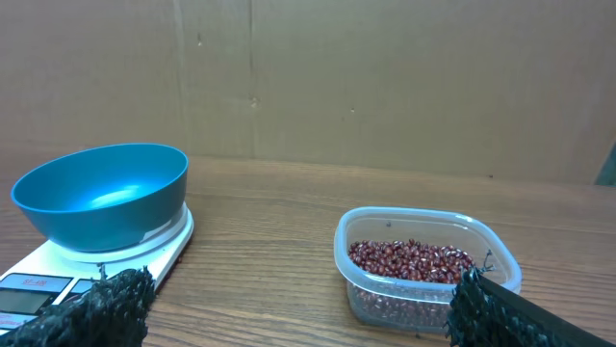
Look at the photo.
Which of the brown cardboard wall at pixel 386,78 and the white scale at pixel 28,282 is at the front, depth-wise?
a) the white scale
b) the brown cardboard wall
a
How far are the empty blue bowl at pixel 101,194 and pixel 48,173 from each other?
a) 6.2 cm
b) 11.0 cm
a
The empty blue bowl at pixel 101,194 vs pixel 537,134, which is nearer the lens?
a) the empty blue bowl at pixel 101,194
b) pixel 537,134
a
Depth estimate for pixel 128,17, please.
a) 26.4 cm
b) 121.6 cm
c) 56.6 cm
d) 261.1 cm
c
